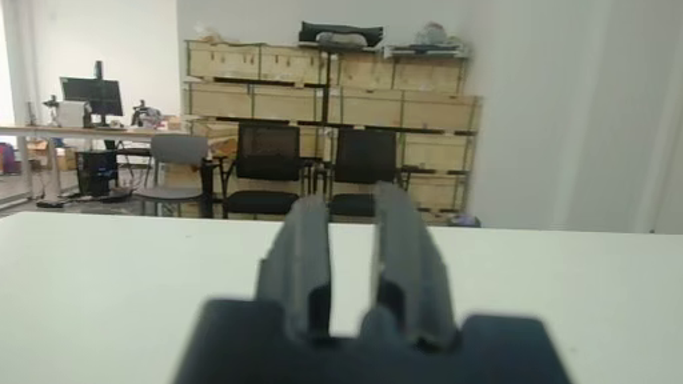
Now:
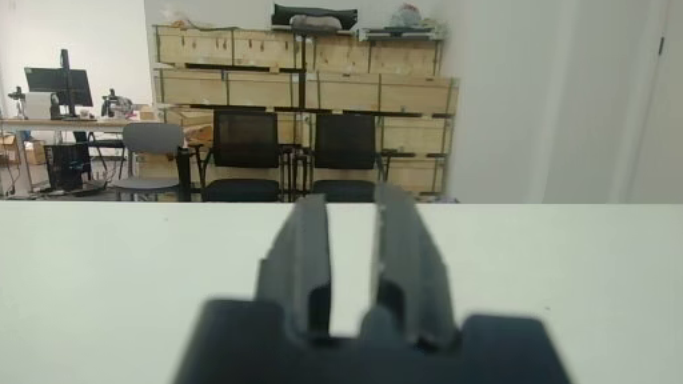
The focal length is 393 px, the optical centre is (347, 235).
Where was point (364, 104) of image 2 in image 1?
[386, 120]
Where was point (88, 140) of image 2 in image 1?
[117, 148]
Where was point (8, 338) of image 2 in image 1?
[21, 356]
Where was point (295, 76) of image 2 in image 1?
[319, 91]
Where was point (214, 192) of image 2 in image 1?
[235, 203]
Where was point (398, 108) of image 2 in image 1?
[420, 125]
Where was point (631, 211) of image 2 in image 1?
[660, 242]
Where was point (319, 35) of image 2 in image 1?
[344, 52]
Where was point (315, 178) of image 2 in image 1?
[334, 191]
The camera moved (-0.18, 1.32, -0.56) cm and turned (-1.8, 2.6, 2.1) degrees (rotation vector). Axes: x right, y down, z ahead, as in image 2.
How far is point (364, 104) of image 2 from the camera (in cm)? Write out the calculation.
Match in image 1: (386, 120)
Lens distortion: small
Without the rotation = (386, 120) rotated by (1.8, -2.6, -2.1) degrees = (364, 106)
Parallax in y = 106 − 104 = 2 px, too small to triangulate
Depth by eye ≈ 272.1 cm
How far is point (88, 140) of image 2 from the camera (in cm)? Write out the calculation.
Match in image 1: (117, 148)
Lens distortion: small
Without the rotation = (117, 148) rotated by (1.8, -2.6, -2.1) degrees = (87, 141)
Parallax in x = 87 − 88 = -1 px, too small to triangulate
Depth by eye ≈ 313.6 cm
